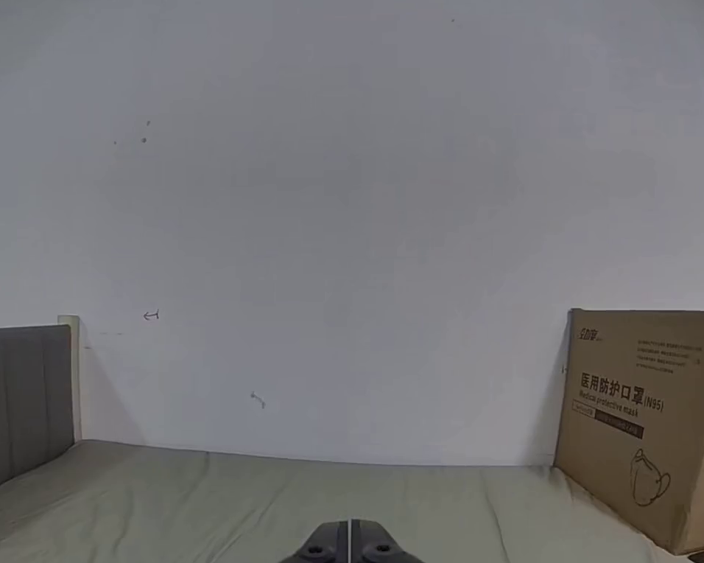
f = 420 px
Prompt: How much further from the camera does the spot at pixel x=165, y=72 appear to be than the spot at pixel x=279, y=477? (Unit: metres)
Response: 0.25

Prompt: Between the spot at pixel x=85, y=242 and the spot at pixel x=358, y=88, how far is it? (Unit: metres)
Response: 0.97

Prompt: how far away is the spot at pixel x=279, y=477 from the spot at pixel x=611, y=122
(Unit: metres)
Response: 1.57

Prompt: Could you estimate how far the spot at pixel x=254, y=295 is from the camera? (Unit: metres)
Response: 1.16

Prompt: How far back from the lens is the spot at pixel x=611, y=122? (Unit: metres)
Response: 1.26

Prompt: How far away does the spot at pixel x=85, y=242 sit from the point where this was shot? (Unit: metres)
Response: 1.15

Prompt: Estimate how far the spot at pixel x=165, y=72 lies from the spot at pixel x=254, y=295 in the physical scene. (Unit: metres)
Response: 0.82

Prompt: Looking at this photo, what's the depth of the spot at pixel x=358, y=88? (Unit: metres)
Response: 1.23

